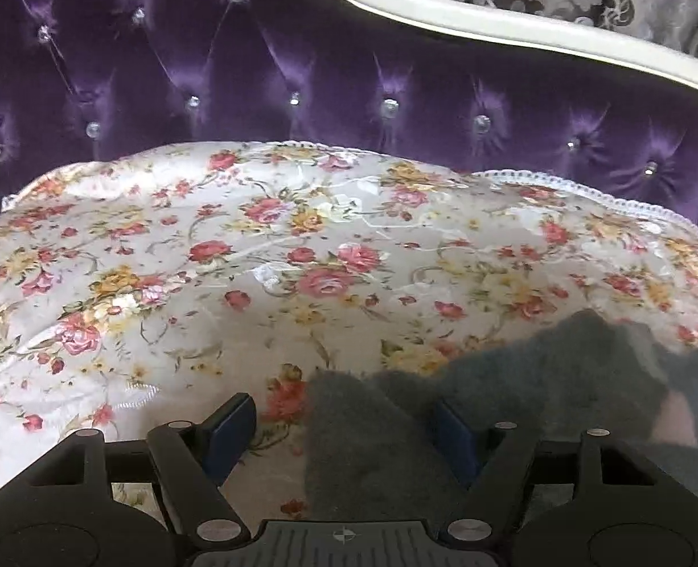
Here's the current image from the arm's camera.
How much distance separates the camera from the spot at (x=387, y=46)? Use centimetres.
Looks like 36.0 centimeters.
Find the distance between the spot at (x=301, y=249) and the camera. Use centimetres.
Around 23.8 centimeters.
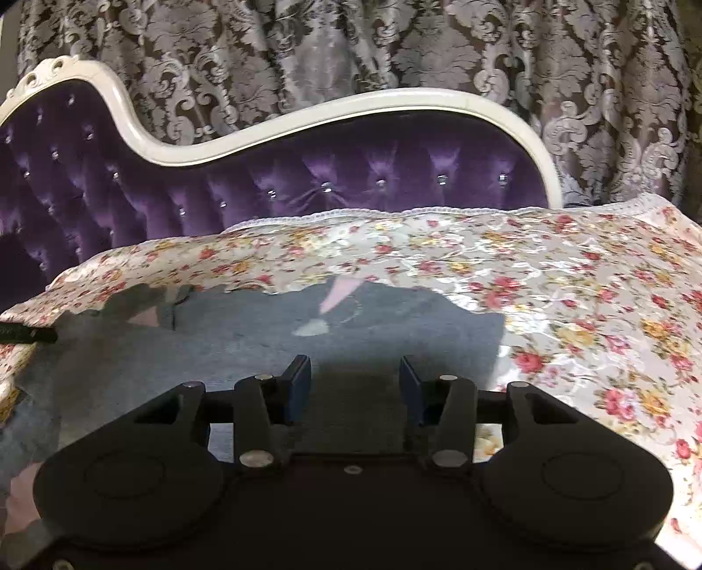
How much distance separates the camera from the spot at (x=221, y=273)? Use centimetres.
Looks like 37.5 centimeters.
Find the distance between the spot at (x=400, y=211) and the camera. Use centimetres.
Around 50.0 centimeters.
